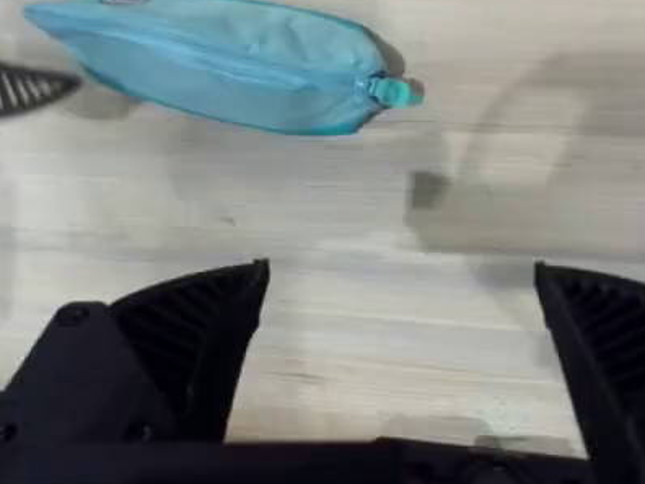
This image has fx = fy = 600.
1000 mm — is the spot at x=538, y=243 closer than that to the camera?

yes

Distance to the spot at x=346, y=281 exceeds distance to the spot at x=549, y=28 by how much?

The spot at x=346, y=281 is farther by 78 mm.

Of the two, the spot at x=344, y=165 and the spot at x=245, y=28, which one is farther back?

The spot at x=344, y=165 is more distant.

What depth would a depth sensor at the camera report for the spot at x=468, y=4?

Around 397 mm.

Now find how far the spot at x=245, y=28 is from the spot at x=468, y=4.

Best guess: 154 mm.

At what distance from the camera does the spot at x=394, y=31 appear?

The spot at x=394, y=31 sits about 415 mm away.

